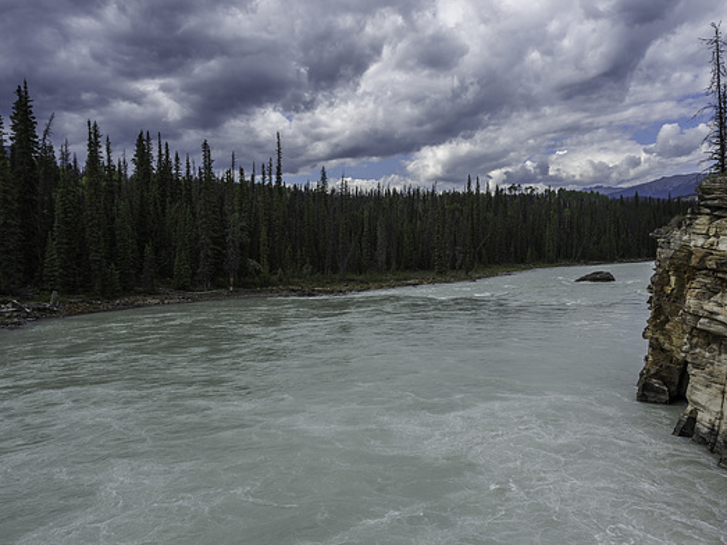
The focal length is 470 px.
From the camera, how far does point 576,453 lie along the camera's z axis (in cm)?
1078

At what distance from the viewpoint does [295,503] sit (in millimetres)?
9397

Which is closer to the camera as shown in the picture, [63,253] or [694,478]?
[694,478]

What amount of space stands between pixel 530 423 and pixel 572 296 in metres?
35.6

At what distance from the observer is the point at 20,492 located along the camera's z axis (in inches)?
411

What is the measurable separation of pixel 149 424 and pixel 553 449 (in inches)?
440

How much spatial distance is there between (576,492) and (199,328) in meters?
28.6

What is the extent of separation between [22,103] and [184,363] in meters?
52.6

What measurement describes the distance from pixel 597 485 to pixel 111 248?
192 ft

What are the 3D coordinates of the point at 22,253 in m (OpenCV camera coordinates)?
(-33.70, -1.86, 49.18)

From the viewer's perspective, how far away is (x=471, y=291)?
56.9 meters

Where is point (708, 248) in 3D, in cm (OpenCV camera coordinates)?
(858, -60, 1122)

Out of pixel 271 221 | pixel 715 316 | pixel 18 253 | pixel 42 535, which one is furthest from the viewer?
pixel 271 221

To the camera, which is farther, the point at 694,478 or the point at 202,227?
the point at 202,227

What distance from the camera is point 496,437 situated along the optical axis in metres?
12.0

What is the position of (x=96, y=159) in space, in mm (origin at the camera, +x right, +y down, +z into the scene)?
(-35325, -15050, 65138)

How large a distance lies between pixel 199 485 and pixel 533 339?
62.6ft

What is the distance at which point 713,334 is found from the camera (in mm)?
11261

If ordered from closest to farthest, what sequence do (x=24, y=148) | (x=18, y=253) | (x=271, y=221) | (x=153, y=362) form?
1. (x=153, y=362)
2. (x=18, y=253)
3. (x=24, y=148)
4. (x=271, y=221)

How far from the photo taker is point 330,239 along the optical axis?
8006 cm

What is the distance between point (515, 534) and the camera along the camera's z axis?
807 cm

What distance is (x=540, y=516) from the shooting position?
8.49m

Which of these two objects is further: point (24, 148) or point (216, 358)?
point (24, 148)
